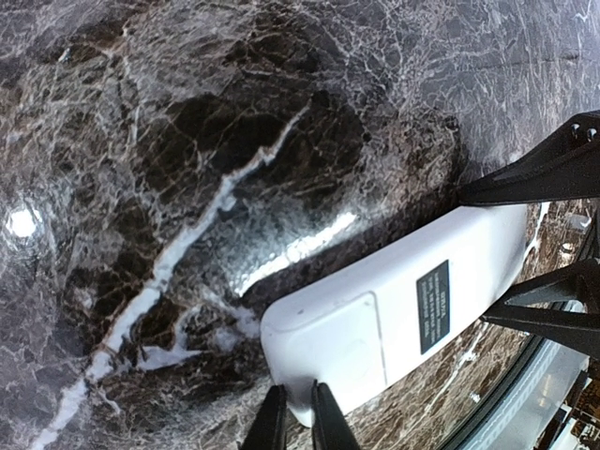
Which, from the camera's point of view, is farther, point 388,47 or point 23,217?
point 388,47

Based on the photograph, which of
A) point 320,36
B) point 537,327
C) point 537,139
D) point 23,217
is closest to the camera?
point 23,217

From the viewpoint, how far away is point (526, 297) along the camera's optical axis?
5.15 inches

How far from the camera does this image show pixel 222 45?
0.077 meters

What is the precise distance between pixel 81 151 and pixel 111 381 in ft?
0.223

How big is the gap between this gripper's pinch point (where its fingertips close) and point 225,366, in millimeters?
26

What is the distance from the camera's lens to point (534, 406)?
29.8 centimetres

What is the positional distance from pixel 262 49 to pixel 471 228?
9.5 centimetres

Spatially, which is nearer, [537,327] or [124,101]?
[124,101]

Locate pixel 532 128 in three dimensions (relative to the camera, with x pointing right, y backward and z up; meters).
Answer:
(0.150, -0.155, 0.060)

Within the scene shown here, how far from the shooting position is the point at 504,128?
139 mm

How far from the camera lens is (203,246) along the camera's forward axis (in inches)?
3.40

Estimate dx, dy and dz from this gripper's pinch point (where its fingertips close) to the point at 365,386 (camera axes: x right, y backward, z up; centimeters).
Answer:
(2.3, -0.9, -0.2)

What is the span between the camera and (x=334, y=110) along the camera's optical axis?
9.5 centimetres

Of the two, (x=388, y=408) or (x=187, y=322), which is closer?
(x=187, y=322)

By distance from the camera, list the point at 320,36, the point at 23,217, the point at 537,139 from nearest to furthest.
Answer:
the point at 23,217 < the point at 320,36 < the point at 537,139

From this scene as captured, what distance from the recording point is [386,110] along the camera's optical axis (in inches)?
4.09

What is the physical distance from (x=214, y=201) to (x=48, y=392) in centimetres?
8.3

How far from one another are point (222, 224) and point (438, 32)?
11.6 cm

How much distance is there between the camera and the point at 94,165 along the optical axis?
7.0cm

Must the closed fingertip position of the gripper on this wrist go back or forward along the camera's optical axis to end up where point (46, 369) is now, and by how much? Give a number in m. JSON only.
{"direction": "back", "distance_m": 0.022}

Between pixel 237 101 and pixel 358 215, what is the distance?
0.176 ft

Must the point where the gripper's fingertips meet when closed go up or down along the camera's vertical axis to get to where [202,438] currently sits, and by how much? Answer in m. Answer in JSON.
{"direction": "down", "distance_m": 0.024}

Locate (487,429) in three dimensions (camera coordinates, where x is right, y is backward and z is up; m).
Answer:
(0.180, -0.217, -0.188)

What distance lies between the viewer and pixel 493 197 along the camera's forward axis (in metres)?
0.107

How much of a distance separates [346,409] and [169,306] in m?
0.071

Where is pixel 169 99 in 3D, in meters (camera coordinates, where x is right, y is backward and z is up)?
(-0.032, -0.075, 0.033)
